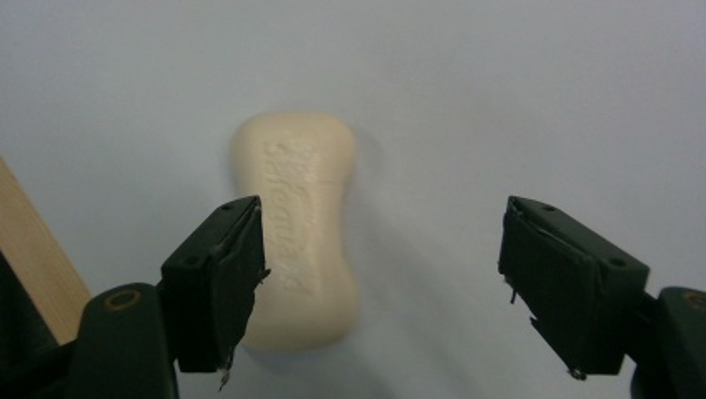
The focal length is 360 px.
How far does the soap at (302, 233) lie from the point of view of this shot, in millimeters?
132 millimeters
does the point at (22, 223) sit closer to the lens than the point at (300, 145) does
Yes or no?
No
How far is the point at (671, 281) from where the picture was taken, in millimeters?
165 millimeters
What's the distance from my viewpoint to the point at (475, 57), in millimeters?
184 millimeters
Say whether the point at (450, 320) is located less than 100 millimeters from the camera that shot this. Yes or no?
No
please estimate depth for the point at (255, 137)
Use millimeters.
141 millimeters
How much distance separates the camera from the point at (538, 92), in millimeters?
181 millimeters
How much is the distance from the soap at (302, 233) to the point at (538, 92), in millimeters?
139 millimeters
